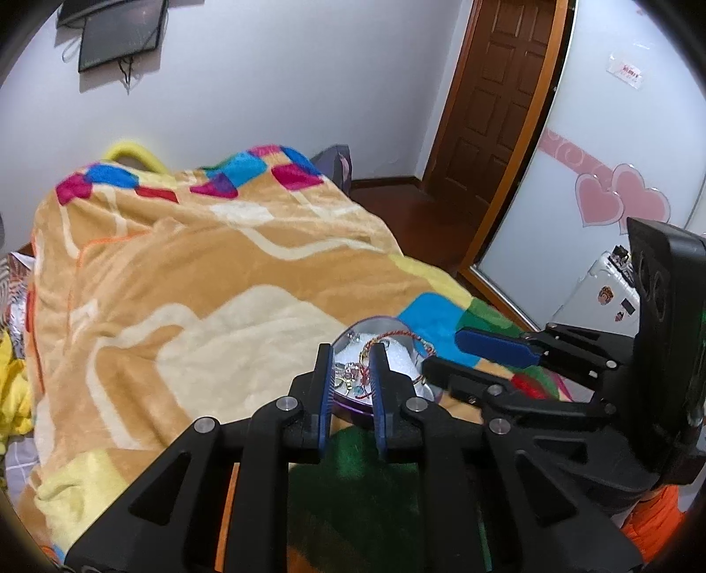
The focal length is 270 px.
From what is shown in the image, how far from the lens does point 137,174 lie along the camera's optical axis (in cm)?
46.5

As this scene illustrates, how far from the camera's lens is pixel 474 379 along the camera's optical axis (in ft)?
0.402

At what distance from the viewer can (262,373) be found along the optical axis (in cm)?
21.6

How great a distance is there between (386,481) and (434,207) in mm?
2026

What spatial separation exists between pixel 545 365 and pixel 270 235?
1.068 feet

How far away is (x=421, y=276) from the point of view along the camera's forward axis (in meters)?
0.337

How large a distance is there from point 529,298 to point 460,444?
1.252m

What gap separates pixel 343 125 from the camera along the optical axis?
146.1cm

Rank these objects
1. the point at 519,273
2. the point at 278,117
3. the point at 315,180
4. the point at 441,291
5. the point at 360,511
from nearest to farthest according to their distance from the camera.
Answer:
the point at 360,511, the point at 441,291, the point at 315,180, the point at 519,273, the point at 278,117

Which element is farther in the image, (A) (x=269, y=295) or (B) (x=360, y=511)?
(A) (x=269, y=295)

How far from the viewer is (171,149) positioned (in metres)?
0.970

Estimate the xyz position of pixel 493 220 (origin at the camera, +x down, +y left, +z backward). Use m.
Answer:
(-0.281, -0.613, -1.063)

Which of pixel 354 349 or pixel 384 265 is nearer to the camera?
pixel 354 349

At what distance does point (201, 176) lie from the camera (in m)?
0.613

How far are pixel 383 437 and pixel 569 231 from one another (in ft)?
3.754

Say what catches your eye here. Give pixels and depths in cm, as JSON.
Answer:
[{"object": "brown wooden door", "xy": [494, 106], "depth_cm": 133.0}]

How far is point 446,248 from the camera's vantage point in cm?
157.2

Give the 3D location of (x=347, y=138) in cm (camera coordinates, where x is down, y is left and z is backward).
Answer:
(-92.9, 3.9, -155.3)
